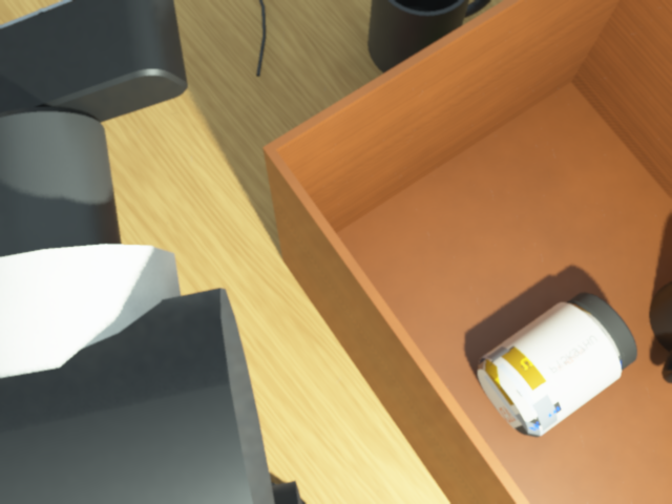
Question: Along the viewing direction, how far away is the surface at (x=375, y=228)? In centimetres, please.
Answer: 65 cm.

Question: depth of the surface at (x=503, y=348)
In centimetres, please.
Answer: 57 cm.

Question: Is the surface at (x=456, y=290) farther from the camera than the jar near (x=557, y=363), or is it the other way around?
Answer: The surface at (x=456, y=290).

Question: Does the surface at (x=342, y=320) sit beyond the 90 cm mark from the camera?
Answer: No.

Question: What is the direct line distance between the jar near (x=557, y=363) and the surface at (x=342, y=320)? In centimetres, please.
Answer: 15 cm.

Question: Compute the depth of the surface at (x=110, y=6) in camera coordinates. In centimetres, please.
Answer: 27 cm.

